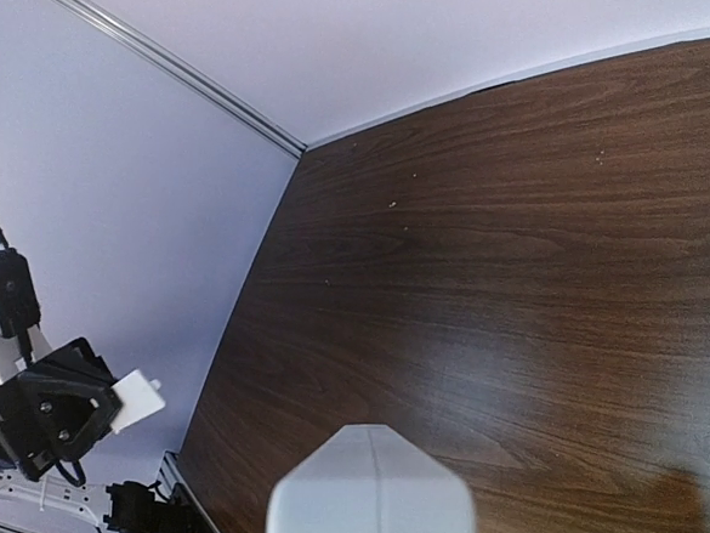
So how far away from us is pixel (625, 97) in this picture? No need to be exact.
33 cm
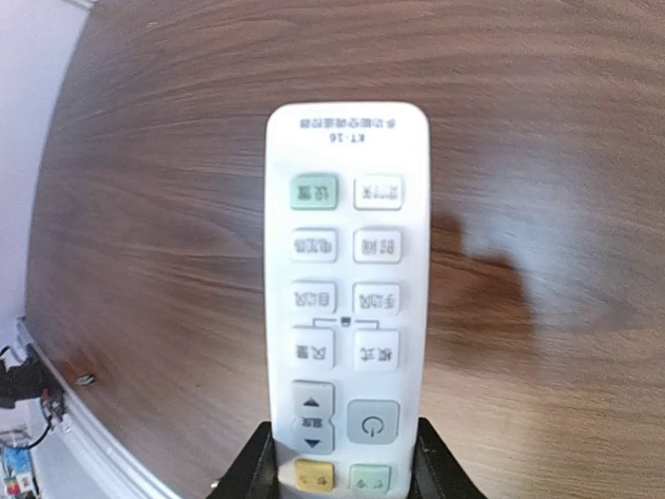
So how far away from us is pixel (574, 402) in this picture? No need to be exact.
15 cm
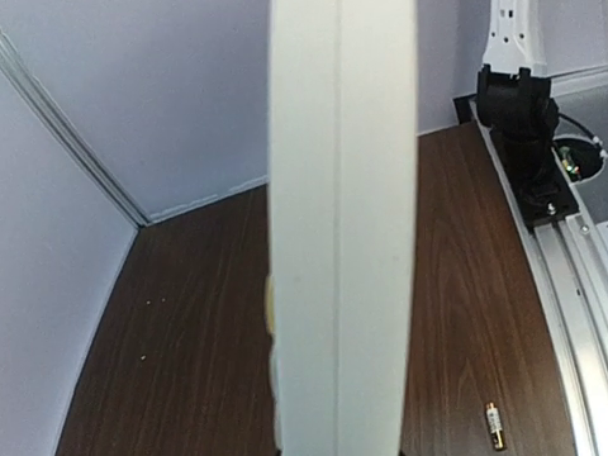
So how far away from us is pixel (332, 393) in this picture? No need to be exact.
6 cm
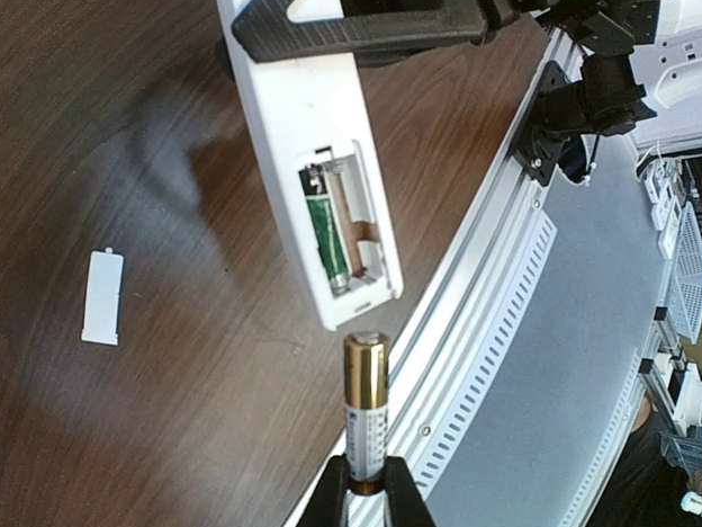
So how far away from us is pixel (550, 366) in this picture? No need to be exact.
41 cm
